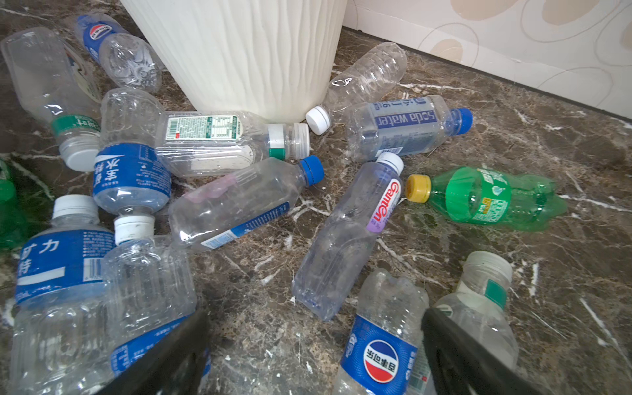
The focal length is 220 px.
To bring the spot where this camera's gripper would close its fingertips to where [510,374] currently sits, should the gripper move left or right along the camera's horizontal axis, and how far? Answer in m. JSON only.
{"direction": "right", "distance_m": 0.054}

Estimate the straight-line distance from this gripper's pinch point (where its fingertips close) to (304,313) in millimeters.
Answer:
154

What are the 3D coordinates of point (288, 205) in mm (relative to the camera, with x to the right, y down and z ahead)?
(-29, 10, 236)

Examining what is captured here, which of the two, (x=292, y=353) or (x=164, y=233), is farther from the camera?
(x=164, y=233)

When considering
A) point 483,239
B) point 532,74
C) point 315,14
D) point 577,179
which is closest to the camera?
point 315,14

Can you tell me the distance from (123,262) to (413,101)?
332mm

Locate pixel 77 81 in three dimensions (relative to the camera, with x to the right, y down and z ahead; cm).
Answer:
(-28.6, -12.8, 26.5)

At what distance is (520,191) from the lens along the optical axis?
0.759ft

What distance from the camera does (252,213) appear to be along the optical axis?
218 millimetres

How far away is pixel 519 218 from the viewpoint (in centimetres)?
23.6

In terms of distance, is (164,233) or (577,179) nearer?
(164,233)

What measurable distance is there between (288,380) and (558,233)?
366 millimetres

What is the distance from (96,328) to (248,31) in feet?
0.903

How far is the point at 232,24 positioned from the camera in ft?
0.558

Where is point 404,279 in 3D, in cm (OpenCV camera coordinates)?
(7.9, 7.0, 19.7)

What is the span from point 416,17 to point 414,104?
22.6 centimetres

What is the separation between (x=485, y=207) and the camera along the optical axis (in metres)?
0.232

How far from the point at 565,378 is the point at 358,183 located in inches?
11.18

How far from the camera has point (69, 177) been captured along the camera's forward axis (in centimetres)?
27.0

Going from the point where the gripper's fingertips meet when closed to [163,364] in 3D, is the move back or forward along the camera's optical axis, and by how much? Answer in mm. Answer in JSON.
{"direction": "back", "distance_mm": 26}

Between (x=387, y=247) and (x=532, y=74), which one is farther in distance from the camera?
(x=532, y=74)

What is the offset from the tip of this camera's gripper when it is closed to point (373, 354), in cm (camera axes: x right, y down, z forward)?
(4.7, 6.9, 8.3)

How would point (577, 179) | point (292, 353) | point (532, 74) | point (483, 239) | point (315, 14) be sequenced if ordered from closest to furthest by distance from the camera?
point (315, 14), point (292, 353), point (483, 239), point (577, 179), point (532, 74)

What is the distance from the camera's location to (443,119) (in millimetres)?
264

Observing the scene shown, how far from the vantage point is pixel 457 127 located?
0.926 ft

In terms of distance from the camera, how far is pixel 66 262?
7.16 inches

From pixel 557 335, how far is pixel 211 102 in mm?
456
